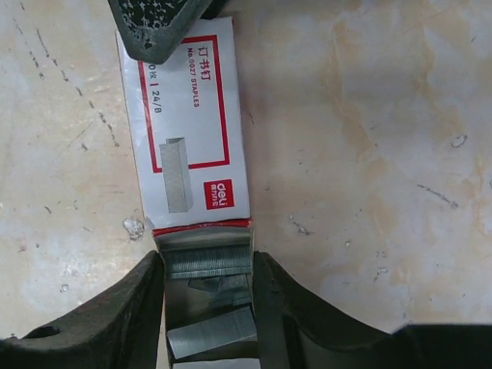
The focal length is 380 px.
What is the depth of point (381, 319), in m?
0.160
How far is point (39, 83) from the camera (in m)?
0.136
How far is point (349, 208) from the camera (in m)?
0.149
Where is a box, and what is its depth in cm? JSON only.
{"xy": [184, 114], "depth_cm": 12.7}
